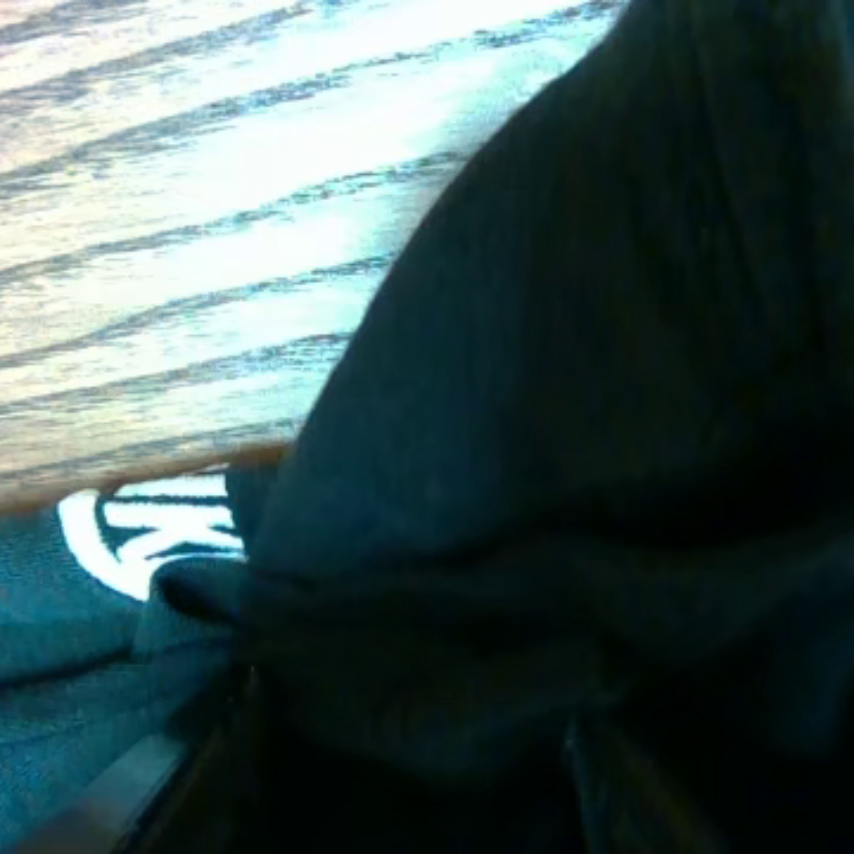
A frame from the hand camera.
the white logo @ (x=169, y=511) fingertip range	1.6 in
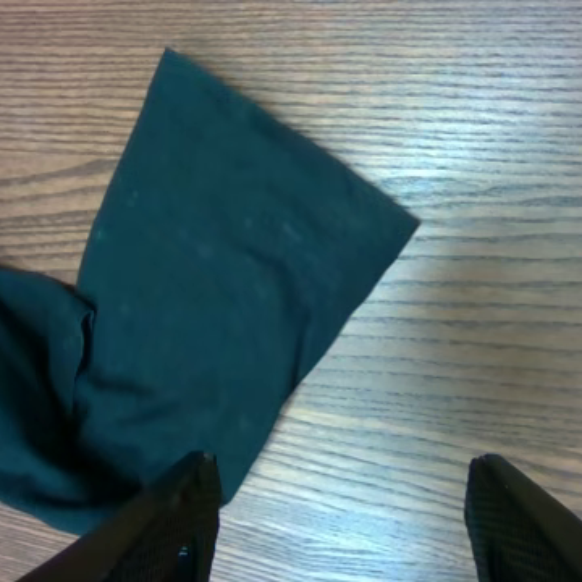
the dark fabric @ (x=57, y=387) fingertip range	9.6 in
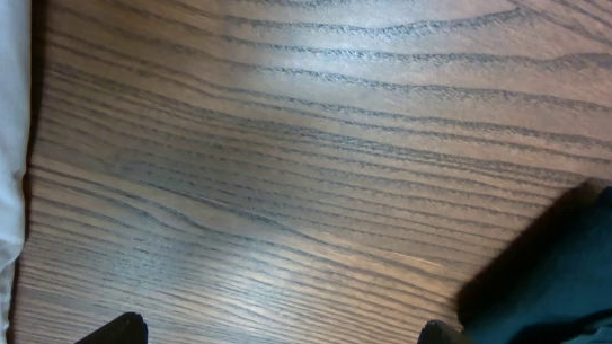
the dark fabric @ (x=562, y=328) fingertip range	6.9 in
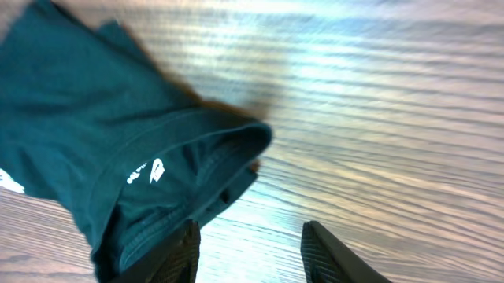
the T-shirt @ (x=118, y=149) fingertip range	6.2 in
